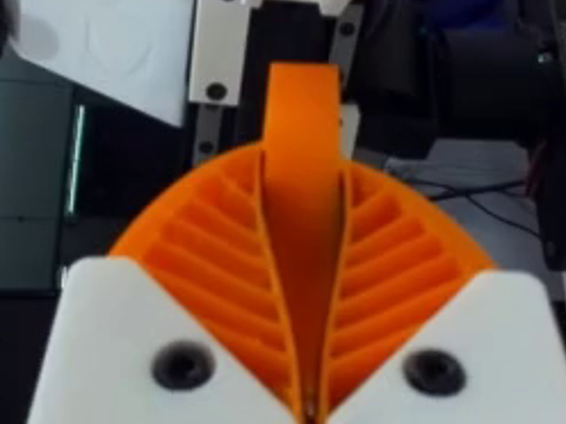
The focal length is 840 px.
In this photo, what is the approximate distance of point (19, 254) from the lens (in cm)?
350.1

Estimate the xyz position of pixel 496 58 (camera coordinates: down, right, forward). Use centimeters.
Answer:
(-8.3, 11.5, 44.4)

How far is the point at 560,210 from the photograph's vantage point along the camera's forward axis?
1.452 feet

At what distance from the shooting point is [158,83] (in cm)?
33.0

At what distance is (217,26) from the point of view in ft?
0.95

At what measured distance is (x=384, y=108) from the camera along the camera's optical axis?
434 millimetres

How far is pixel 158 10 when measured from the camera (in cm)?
31.7

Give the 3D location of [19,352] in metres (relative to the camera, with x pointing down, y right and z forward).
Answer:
(0.284, -0.536, 1.724)

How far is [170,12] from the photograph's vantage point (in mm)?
315

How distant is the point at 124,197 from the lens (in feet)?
12.46

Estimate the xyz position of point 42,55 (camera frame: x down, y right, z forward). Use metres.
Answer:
(-0.066, -0.102, 0.349)

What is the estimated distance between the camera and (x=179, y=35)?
1.042 feet
